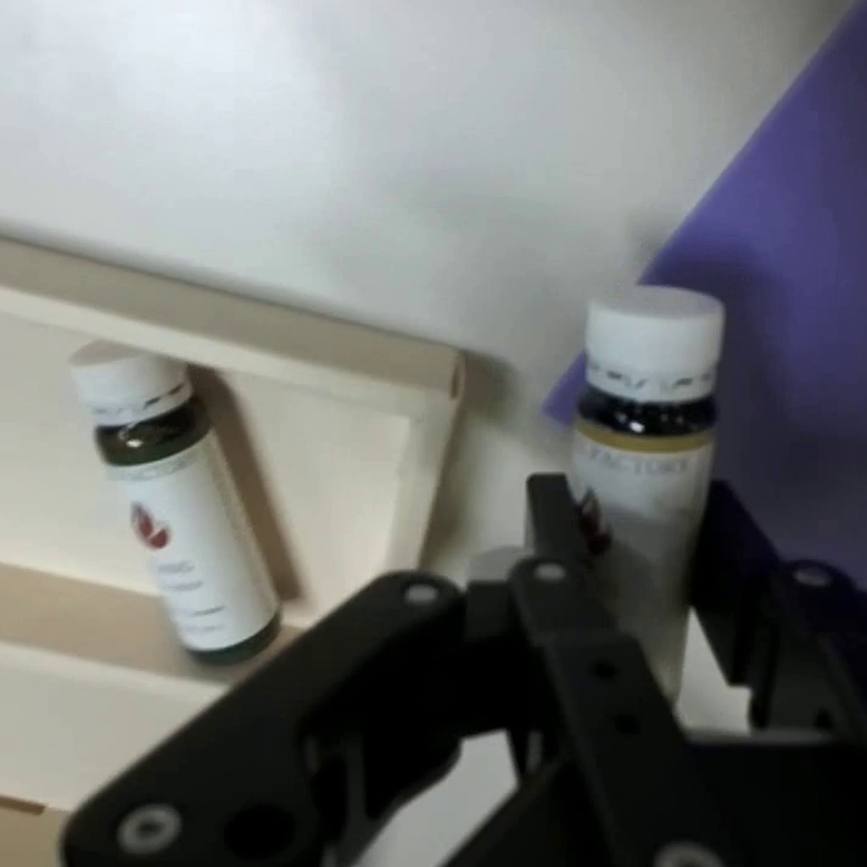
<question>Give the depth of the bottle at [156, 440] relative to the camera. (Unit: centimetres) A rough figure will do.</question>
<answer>18</answer>
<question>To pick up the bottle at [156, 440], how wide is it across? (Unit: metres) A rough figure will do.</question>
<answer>0.02</answer>
